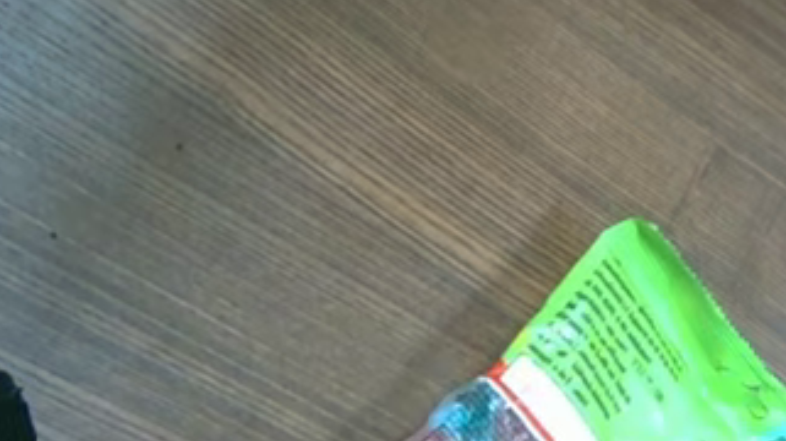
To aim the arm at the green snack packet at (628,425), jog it 6.6 cm to the right and 12.9 cm down.
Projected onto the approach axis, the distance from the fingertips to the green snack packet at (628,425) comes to 12.2 cm.
